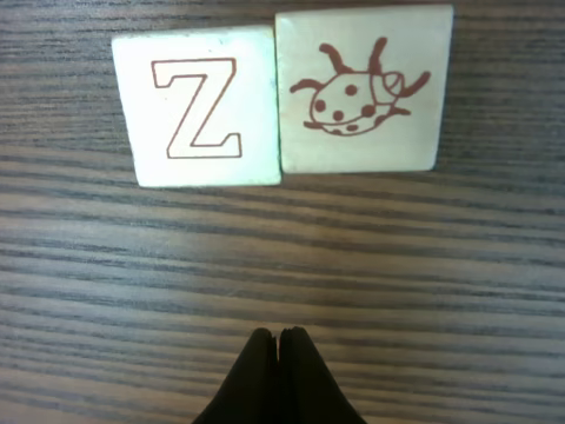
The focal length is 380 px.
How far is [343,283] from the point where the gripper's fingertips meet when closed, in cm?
3.5

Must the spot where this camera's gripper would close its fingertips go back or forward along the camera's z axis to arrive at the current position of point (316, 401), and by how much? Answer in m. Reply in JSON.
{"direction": "back", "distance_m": 0.036}

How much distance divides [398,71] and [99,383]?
6.03 inches

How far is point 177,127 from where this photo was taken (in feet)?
0.246

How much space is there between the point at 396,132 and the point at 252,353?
52mm

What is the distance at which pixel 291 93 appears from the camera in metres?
0.071

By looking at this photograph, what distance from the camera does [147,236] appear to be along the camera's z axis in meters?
0.120

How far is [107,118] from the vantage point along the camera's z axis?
4.18 inches

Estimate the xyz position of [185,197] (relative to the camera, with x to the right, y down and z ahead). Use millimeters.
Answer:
(-29, -4, 114)

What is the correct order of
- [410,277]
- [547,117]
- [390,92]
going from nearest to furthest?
[390,92] < [547,117] < [410,277]

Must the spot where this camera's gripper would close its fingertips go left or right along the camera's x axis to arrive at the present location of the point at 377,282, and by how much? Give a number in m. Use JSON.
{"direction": "right", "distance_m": 0.031}

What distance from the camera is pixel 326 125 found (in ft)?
0.239

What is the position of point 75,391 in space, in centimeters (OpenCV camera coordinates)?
(-8.3, 7.2, 15.1)

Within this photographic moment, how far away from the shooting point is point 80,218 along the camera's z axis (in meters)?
0.119

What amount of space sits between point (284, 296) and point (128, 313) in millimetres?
56

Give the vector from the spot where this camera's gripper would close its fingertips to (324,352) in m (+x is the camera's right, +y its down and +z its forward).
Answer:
(0.015, 0.015, 0.039)

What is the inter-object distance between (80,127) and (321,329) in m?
0.097

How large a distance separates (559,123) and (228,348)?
122 mm

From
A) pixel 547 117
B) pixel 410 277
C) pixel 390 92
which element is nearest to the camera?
pixel 390 92

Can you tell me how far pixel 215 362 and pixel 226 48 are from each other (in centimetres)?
11.1

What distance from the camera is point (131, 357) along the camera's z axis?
0.464ft

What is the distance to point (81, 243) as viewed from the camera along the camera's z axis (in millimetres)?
123

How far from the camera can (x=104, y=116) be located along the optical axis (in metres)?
0.106

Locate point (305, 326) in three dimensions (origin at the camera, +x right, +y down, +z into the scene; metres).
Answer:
(0.008, 0.039, 0.130)

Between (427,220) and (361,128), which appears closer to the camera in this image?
(361,128)

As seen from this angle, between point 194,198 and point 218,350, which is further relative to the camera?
point 218,350

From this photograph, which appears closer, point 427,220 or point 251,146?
point 251,146
